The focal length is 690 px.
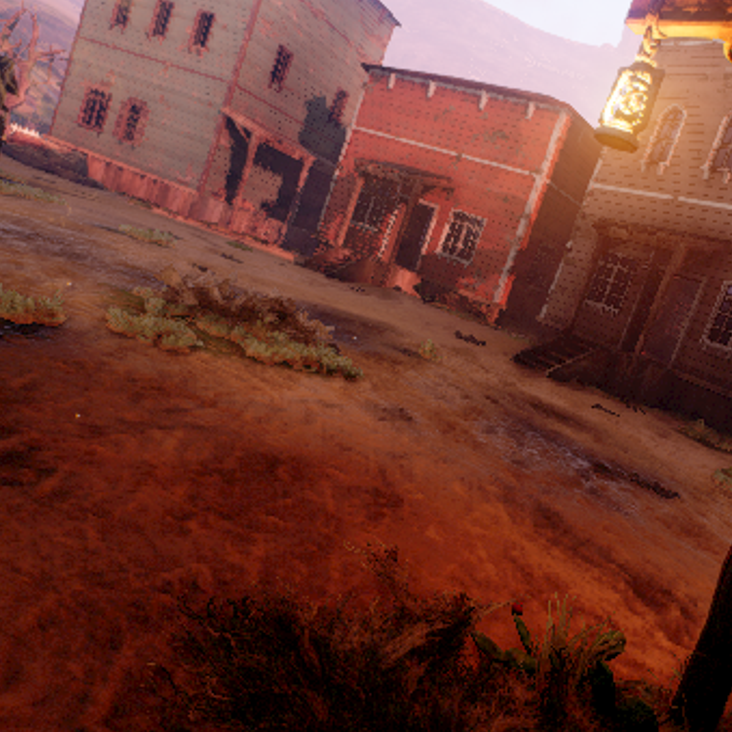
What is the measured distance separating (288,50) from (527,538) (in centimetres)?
2654

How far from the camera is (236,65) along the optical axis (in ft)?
84.5

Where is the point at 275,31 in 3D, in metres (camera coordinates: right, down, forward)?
(-3.07, -12.24, 26.47)

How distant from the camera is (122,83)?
93.3 feet

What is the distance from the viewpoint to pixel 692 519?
20.8 ft

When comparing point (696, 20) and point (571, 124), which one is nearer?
point (696, 20)

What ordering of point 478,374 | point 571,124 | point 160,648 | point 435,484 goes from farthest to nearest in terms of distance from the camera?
point 571,124 > point 478,374 > point 435,484 > point 160,648

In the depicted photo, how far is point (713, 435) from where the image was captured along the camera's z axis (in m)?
13.5

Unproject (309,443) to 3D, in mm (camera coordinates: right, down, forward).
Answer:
(-357, 556, 5056)

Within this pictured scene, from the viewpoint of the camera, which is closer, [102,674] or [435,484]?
[102,674]

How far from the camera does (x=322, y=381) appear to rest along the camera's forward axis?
712 centimetres

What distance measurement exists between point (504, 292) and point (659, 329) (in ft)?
18.2

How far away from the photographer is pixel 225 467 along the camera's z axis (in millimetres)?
4110

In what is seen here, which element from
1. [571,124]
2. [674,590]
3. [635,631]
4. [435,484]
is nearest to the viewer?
[635,631]

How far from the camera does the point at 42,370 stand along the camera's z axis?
484 cm

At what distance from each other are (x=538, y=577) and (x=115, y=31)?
30.2m

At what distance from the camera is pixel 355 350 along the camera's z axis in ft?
30.4

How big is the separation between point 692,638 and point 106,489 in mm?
3185

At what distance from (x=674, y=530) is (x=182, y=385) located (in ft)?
14.0

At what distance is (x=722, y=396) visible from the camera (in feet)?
47.0

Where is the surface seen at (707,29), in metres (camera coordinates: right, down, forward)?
(1.58, -1.56, 2.98)

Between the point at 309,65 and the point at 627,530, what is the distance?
27050 millimetres

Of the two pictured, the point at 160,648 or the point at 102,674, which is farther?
the point at 160,648
